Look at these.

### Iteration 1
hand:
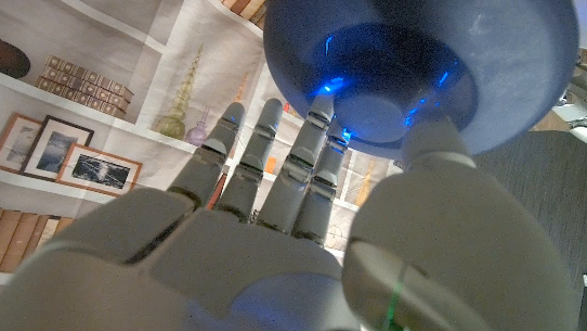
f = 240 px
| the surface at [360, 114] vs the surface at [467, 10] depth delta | 4.5 centimeters |
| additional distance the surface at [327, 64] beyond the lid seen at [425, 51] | 2.2 centimeters |

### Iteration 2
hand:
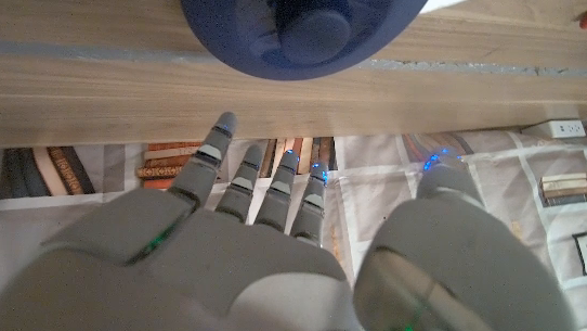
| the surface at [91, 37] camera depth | 20.5 centimeters |
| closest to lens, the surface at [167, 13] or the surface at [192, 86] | The surface at [167, 13] |
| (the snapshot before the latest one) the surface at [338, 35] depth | 11.7 centimeters |
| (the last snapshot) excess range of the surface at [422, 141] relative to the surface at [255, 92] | 29.7 centimeters |
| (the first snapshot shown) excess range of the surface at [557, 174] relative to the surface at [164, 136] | 110.9 centimeters |
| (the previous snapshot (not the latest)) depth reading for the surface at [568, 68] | 9.4 centimeters |
